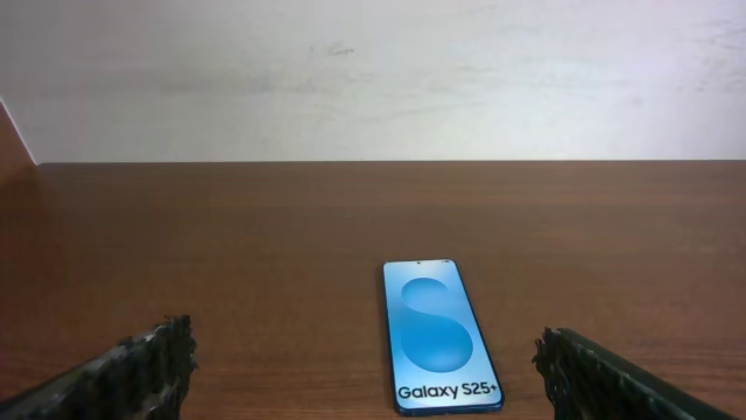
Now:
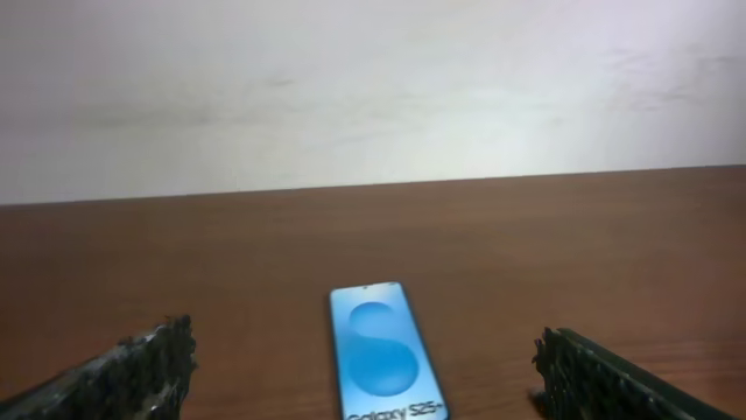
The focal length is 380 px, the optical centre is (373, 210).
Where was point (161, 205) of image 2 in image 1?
[219, 171]
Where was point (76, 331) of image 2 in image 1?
[143, 282]
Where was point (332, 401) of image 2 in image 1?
[384, 371]
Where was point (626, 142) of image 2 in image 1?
[712, 128]
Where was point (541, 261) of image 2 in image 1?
[606, 250]
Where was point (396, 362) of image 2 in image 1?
[450, 339]
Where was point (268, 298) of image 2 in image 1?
[321, 265]
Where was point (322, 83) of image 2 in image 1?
[381, 53]
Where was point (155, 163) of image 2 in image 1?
[215, 130]
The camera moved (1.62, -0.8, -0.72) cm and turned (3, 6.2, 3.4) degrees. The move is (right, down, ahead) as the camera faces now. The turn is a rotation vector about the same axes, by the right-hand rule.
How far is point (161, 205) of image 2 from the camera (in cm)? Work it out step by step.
Match in image 1: (219, 171)
Lens distortion: small
Without the rotation = (219, 171) rotated by (-3, -6.2, -3.4) degrees = (168, 200)
Parallax in x = 168 - 161 = 7 px, too small to triangulate
Estimated depth ≈ 58.3 cm
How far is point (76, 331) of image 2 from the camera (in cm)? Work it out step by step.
Match in image 1: (143, 282)
Lens distortion: small
Without the rotation = (143, 282) rotated by (-3, -6.2, -3.4) degrees = (85, 325)
Parallax in x = 85 - 76 = 9 px, too small to triangulate
Estimated depth ≈ 35.0 cm
